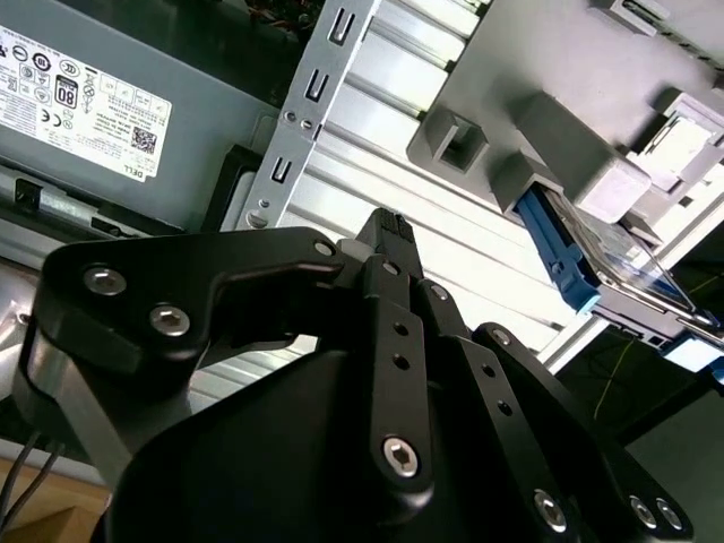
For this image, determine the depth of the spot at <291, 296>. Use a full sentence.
Measured from the camera, the spot at <291, 296> is 10.5 cm away.

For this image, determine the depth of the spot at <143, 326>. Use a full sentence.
Measured from the camera, the spot at <143, 326> is 6.9 cm away.

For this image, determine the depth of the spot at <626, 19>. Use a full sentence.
Measured from the camera, the spot at <626, 19> is 27.5 cm away.

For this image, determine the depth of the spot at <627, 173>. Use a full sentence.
Measured from the camera, the spot at <627, 173> is 20.9 cm away.

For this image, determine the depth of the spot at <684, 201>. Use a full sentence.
Measured from the camera, the spot at <684, 201> is 37.2 cm away.

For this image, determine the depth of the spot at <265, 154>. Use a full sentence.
Measured from the camera, the spot at <265, 154> is 18.3 cm away.

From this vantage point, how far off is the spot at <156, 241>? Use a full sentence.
The camera depth at the spot at <156, 241> is 8.7 cm.

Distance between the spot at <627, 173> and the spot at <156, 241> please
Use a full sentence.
The spot at <156, 241> lies at a distance from the spot at <627, 173> of about 20.9 cm.

